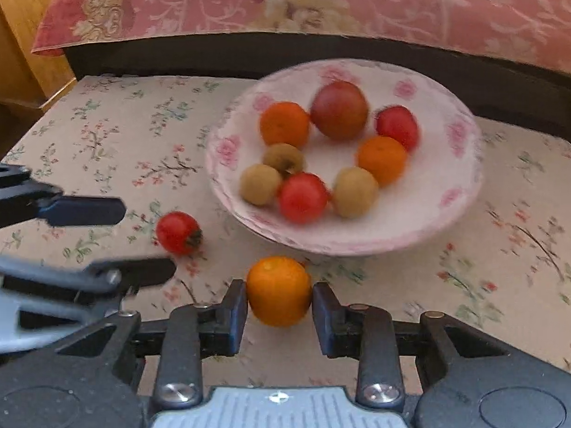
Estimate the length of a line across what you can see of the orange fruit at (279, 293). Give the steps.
Real size ≈ 3.0 cm
Opposite edges: (279, 256), (279, 327)
Size in pixels = 327 - 256 = 71 px
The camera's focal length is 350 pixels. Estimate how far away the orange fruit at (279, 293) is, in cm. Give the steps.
Distance from the camera = focal length · real size / size in pixels = 350 · 3.0 / 71 = 14.8 cm
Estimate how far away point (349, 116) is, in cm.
22.4
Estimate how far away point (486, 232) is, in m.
0.188
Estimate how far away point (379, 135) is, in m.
0.225
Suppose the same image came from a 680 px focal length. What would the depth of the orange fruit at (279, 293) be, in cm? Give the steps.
Distance from the camera = focal length · real size / size in pixels = 680 · 3.0 / 71 = 28.7 cm
